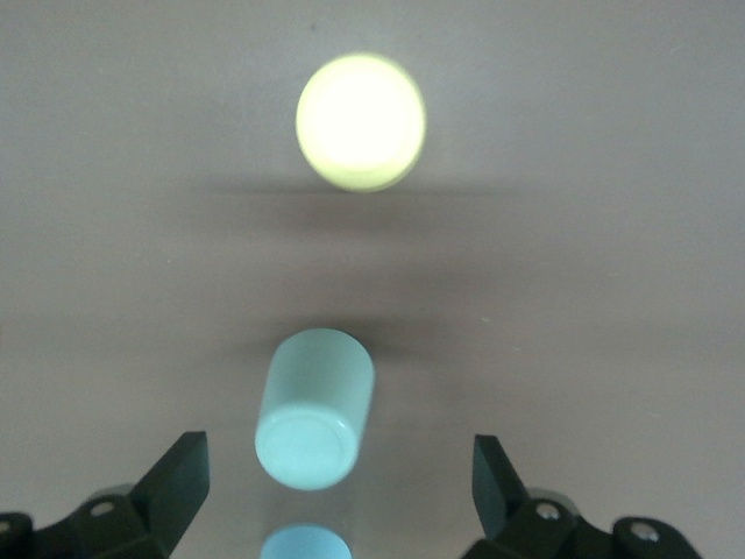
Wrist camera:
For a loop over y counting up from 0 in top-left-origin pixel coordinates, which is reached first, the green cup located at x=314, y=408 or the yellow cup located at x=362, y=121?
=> The yellow cup.
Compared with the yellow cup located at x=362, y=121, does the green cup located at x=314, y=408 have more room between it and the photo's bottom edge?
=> No.
